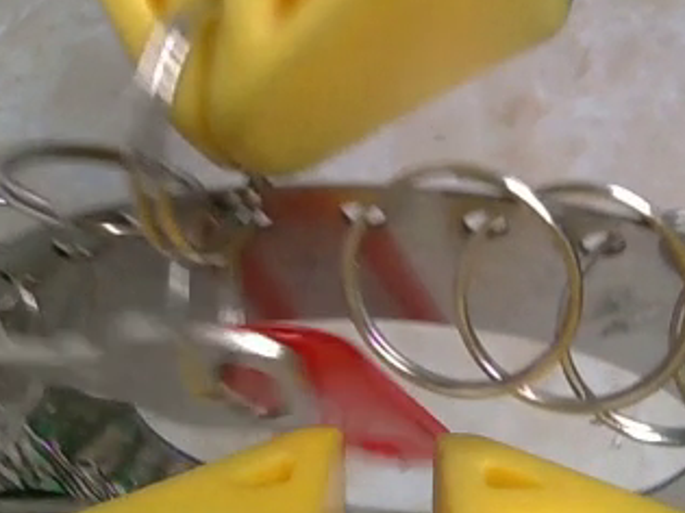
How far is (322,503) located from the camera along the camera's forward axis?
0.078 m

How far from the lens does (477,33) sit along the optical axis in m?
0.081

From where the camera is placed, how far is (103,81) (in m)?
0.481

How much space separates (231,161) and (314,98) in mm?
10

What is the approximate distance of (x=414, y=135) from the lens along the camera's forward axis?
0.412 meters

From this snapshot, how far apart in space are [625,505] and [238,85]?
0.049 m

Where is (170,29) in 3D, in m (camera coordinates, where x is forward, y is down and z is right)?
(0.071, -0.019, -0.014)

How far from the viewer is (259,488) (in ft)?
0.263

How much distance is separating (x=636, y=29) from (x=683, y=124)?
0.065 metres

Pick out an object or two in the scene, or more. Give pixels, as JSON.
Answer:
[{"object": "red key", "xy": [338, 401]}]

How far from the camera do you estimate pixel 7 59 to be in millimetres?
509

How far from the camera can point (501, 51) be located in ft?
0.282

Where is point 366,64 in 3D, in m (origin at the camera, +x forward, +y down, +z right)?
(0.075, -0.017, 0.002)

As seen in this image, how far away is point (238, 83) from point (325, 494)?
0.123ft

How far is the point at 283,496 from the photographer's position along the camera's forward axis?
78 millimetres
